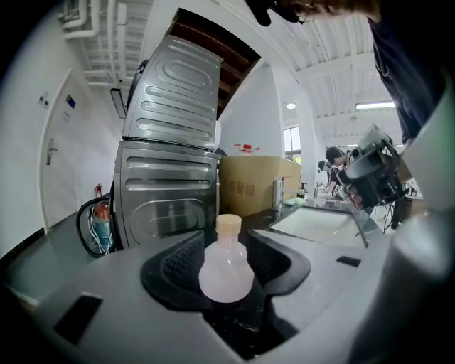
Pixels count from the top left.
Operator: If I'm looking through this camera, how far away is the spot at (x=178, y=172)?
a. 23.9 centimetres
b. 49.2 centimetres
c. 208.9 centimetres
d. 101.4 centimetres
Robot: b.
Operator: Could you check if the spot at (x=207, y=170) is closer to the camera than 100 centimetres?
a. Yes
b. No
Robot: a.
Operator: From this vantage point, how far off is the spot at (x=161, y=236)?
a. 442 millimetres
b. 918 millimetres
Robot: a.
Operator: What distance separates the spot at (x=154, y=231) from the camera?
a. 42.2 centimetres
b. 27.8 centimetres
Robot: a.
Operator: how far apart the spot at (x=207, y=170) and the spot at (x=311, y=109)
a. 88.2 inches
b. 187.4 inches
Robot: a.
